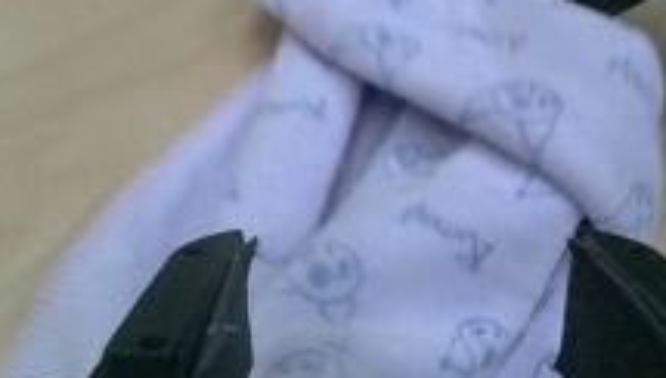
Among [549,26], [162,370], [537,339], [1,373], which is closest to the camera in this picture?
[162,370]

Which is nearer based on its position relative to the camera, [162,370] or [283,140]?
[162,370]

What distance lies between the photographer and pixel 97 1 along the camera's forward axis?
0.814 ft

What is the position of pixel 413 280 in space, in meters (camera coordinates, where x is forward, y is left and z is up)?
(0.177, -0.021, -0.024)

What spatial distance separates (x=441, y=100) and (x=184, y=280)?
0.426 ft

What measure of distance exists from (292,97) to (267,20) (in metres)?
0.066

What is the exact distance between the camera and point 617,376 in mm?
82

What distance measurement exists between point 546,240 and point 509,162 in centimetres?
2.4

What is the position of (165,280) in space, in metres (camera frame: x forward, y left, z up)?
(0.087, 0.022, -0.012)

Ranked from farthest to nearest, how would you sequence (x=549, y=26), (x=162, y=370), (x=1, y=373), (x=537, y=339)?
(x=549, y=26) > (x=537, y=339) > (x=1, y=373) > (x=162, y=370)

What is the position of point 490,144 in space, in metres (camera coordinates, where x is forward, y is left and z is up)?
(0.194, -0.045, 0.013)

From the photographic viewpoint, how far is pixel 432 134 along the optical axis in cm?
20.9

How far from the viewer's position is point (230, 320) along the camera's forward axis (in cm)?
8.8

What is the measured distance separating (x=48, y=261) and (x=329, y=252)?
7.7 centimetres

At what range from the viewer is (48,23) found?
0.771 ft

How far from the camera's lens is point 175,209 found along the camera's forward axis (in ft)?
0.661

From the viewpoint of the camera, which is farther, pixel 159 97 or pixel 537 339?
pixel 159 97

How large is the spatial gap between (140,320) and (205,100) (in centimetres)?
16.6

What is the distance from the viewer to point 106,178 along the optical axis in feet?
0.669

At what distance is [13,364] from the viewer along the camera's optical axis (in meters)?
0.163

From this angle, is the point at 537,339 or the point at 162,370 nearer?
the point at 162,370

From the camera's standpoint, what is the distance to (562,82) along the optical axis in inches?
7.84

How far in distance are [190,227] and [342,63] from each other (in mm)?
72
